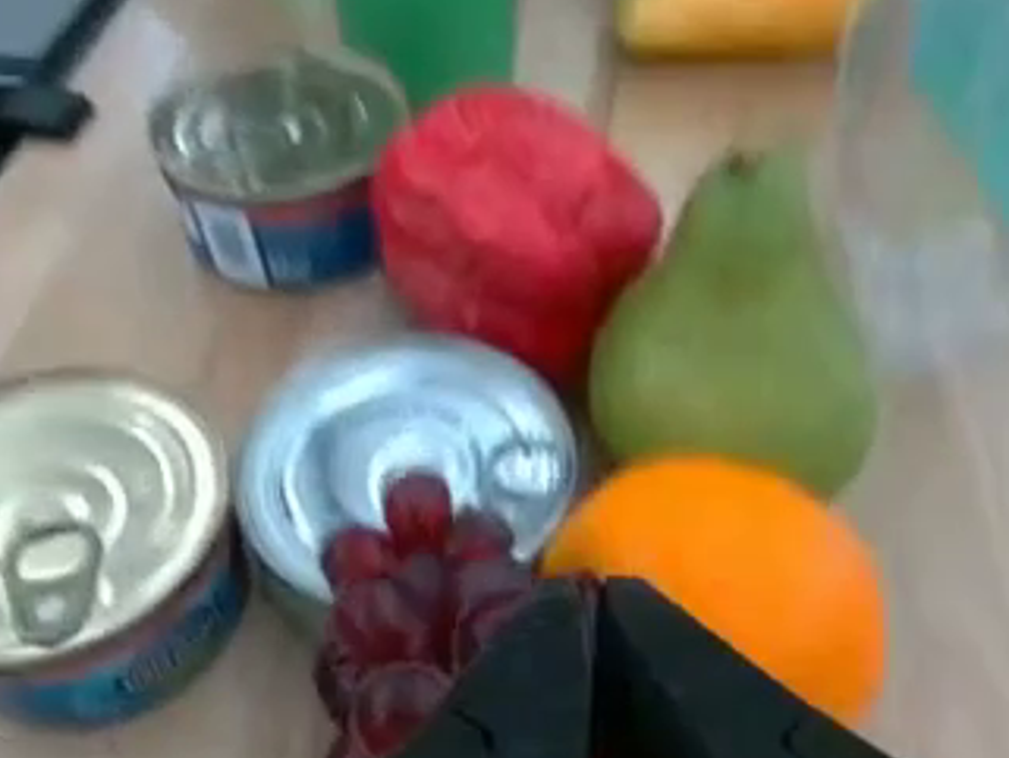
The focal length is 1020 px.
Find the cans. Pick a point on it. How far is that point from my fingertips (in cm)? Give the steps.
Where the fingertips would meet: pixel (587, 622), depth ≈ 10.9 cm
Cans: pixel (55, 542), depth ≈ 23.7 cm
Ahead = object depth - fingertip depth = 23.7 - 10.9 = 12.8 cm
Right of the fingertips ≈ -11.2 cm
Down from the fingertips ≈ 0.3 cm
Straight-line distance = √(ahead² + right² + down²) = √(12.8² + (-11.2)² + 0.3²) = 17.0 cm
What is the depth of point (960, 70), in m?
0.383
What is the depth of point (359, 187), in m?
0.320
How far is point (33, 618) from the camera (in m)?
0.225
